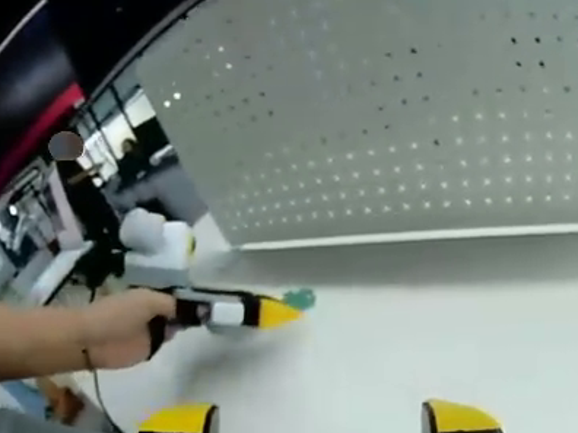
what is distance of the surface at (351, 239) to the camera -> 0.428 m
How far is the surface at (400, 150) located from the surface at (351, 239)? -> 0.154 m
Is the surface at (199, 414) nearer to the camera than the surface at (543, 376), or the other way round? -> The surface at (199, 414)
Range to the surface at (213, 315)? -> 0.278 m
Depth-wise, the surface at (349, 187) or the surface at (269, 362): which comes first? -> The surface at (269, 362)
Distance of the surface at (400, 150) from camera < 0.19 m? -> No
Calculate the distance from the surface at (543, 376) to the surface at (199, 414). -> 0.253 m
